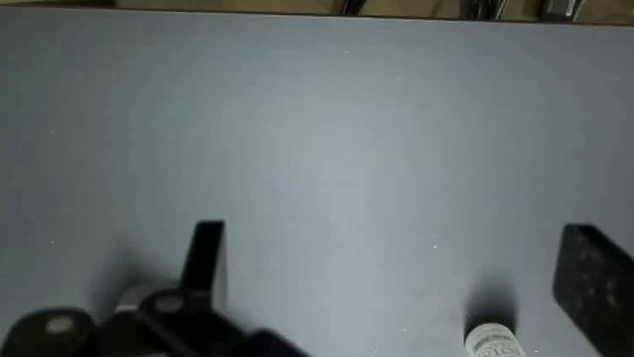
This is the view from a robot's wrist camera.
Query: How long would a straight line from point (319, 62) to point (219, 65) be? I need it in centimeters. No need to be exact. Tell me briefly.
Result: Roughly 9 cm in a straight line.
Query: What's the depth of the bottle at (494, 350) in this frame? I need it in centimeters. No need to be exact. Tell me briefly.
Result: Maybe 59 cm.
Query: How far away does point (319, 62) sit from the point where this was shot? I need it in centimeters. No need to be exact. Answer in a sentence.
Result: I'd say 55 cm.
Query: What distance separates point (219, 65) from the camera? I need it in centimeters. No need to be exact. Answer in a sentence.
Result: Point (219, 65) sits about 55 cm away.
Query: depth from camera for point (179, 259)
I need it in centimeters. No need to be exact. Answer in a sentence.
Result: The camera is 61 cm from point (179, 259).
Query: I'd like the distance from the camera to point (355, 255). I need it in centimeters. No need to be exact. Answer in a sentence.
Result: It's 61 cm away.
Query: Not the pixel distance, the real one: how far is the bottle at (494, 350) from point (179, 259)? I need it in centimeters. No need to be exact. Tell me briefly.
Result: roughly 31 cm
